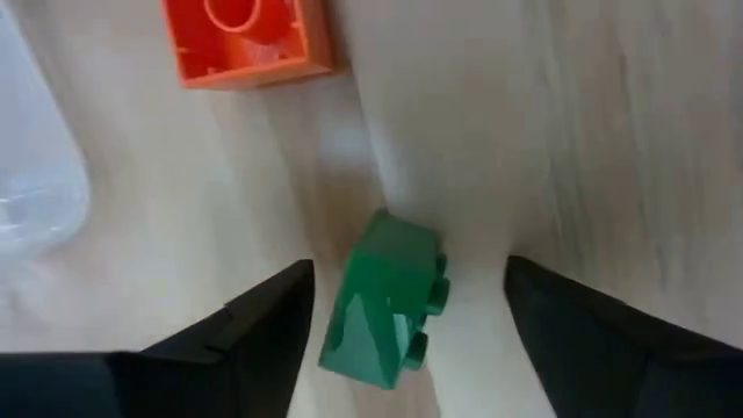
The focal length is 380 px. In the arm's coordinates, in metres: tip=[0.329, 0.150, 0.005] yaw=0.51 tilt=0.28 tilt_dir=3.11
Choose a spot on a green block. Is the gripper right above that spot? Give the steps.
Green block: pixel (392, 292)
Where the gripper would land: (409, 278)
Error right in the image ~ 0.001 m
Error up in the image ~ 0.008 m (measured parallel to the ground, though from here the point appears below the landing spot)
Image right, in the arm's axes = (cos(yaw), sin(yaw)) = (cos(0.51), sin(0.51)) = (0.873, 0.488)
Image up, in the arm's axes = (-sin(yaw), cos(yaw)) = (-0.488, 0.873)
Move = error right * image right + error up * image up = 0.001 * (0.873, 0.488) + 0.008 * (-0.488, 0.873) = (-0.003, 0.007) m
Goal = tip + move = (0.329, 0.150) + (-0.003, 0.007) = (0.326, 0.157) m
Distance to move = sqrt((-0.003)**2 + 0.007**2) = 0.008 m
Lined up (within 0.02 m)? 0.008 < 0.02, so yes
